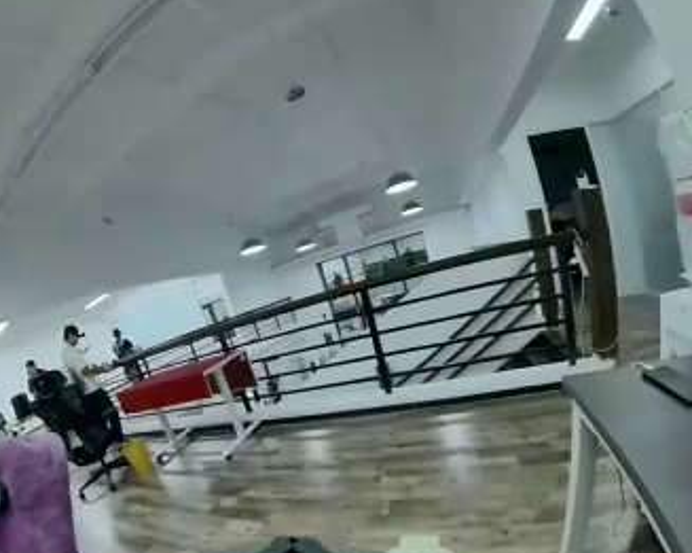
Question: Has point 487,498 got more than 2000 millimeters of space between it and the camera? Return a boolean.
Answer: false

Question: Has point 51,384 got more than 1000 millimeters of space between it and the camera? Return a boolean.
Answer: true

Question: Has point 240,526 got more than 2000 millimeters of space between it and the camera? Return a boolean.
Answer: false

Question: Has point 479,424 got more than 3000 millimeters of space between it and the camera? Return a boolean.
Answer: false

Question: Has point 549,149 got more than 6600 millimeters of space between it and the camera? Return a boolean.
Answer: false

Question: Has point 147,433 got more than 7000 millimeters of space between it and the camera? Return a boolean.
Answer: false

